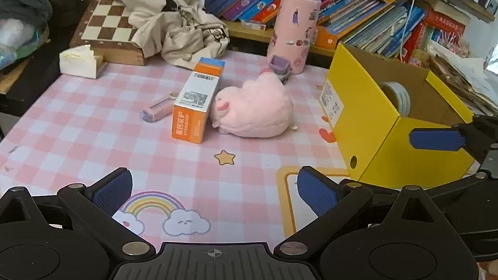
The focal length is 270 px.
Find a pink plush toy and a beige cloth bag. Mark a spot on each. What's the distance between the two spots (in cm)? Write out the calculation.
Pink plush toy: at (253, 108), depth ≈ 32.7 cm
Beige cloth bag: at (165, 15), depth ≈ 46.1 cm
Difference across the image ≈ 21.6 cm
Depth difference = 46.1 - 32.7 = 13.4 cm
Total distance = √(difference across the image² + depth difference²) = √(21.6² + 13.4²) = 25.4 cm
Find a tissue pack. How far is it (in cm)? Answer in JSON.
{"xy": [82, 62], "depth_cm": 41.4}
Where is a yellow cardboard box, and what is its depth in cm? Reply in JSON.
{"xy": [373, 130], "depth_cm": 28.6}
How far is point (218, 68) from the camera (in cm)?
40.5
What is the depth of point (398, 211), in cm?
6.6
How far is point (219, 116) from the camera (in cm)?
33.7
